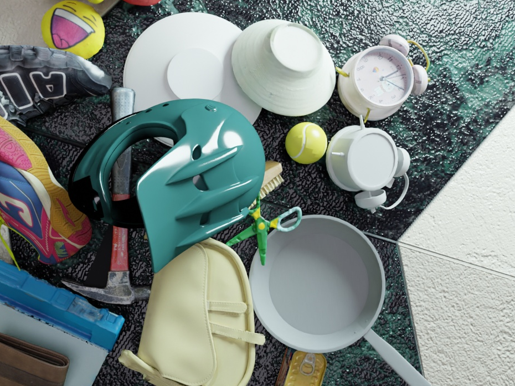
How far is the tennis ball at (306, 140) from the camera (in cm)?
79.8
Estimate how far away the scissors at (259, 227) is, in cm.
76.4
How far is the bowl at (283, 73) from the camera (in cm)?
78.7
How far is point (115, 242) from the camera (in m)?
0.750
